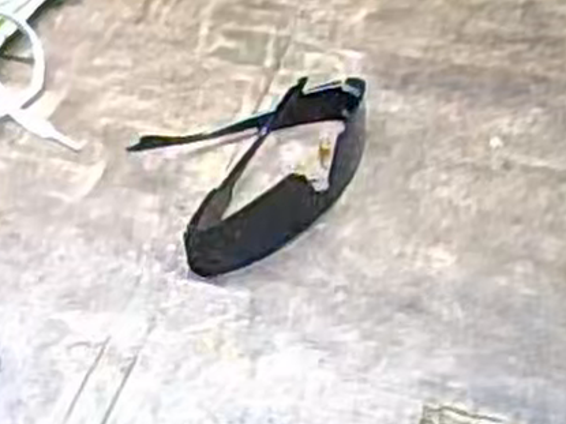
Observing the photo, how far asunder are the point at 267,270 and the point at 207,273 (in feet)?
0.096

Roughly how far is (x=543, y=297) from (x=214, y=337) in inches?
6.05

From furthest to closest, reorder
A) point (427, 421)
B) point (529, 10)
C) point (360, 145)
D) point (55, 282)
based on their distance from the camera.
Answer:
point (529, 10)
point (360, 145)
point (55, 282)
point (427, 421)

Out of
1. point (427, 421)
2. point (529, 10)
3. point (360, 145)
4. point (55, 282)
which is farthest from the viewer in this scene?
point (529, 10)

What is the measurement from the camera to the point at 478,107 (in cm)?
57.8

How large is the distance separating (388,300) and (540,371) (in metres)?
0.075

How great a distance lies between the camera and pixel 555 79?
0.594m

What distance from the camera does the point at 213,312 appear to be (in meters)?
0.475

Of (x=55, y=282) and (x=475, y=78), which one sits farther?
(x=475, y=78)

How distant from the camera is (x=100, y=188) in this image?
53.3 centimetres

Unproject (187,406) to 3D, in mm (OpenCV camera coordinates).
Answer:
(-41, 85, 439)

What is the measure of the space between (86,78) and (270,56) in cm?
10.9

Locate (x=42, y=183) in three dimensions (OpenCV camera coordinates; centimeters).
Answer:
(-12.7, -1.5, 53.5)

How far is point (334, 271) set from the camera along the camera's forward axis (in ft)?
1.618

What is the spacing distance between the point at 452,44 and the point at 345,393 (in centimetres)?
25.8

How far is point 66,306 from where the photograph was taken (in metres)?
0.476

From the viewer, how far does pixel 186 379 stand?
44.8 cm

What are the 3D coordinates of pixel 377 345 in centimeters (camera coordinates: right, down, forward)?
(4.2, 6.0, 46.2)

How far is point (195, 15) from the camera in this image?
0.641 m

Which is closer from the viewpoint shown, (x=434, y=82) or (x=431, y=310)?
(x=431, y=310)

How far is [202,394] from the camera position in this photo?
44.3cm

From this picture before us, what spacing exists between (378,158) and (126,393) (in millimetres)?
193

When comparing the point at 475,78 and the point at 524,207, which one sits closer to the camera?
the point at 524,207
